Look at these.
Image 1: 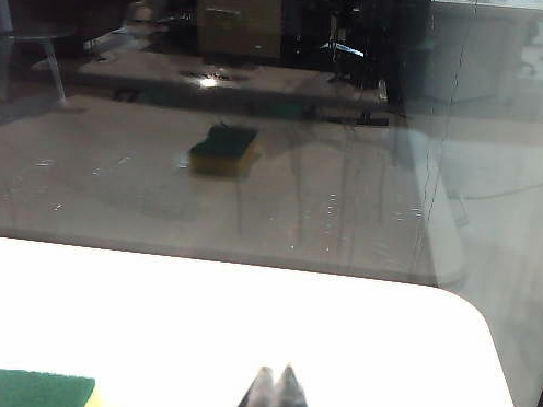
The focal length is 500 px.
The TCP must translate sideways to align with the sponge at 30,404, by 167 millimeters to the left.
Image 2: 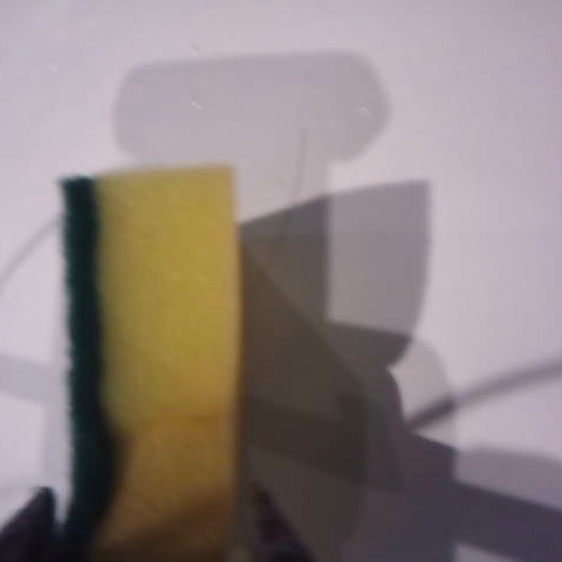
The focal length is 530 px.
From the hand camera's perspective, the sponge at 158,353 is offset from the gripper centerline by 24 millimeters up.
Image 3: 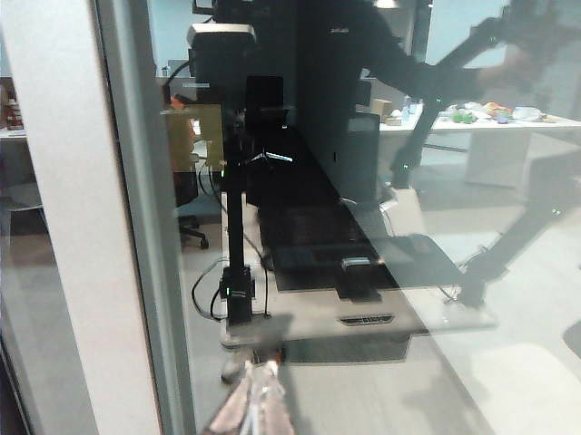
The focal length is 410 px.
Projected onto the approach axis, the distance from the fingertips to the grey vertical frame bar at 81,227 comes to 103 millimeters.
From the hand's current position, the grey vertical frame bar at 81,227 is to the left.
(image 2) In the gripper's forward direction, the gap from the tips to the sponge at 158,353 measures 8 millimeters.
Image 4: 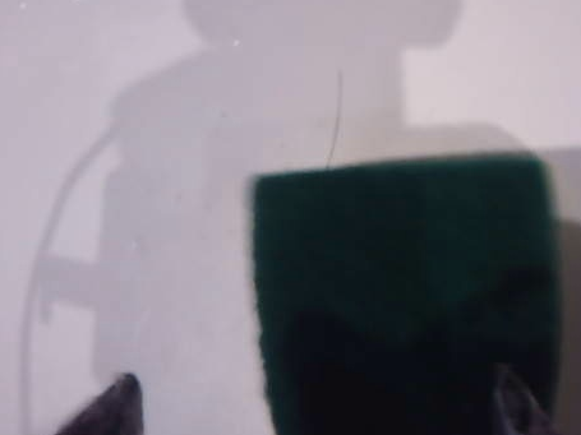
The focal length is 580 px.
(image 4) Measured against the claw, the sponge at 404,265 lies right.
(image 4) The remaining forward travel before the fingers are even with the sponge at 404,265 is 36 millimeters.
